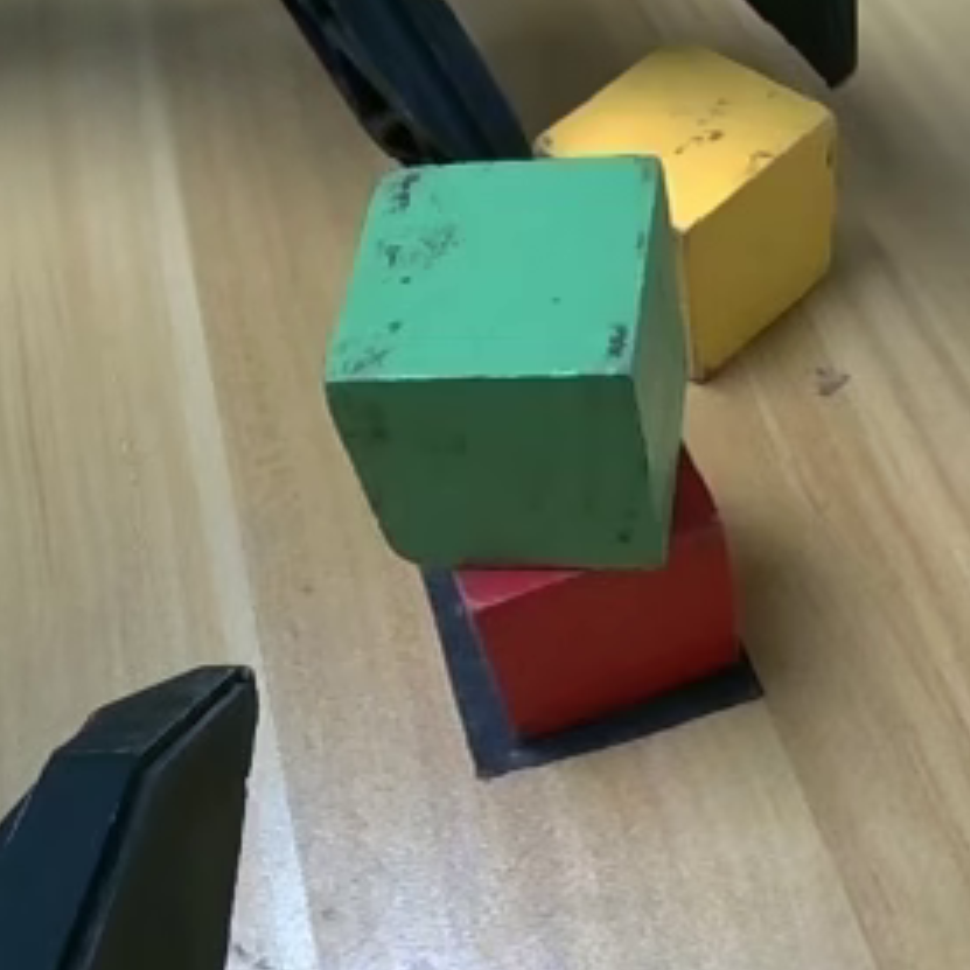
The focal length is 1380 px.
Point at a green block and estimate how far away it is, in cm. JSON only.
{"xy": [509, 337], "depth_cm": 17.3}
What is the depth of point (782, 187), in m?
0.246
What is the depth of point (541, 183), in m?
0.185
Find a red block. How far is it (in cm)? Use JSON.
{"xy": [579, 642], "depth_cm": 21.3}
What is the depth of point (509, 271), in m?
0.178
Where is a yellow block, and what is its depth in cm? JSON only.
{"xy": [744, 145], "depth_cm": 24.3}
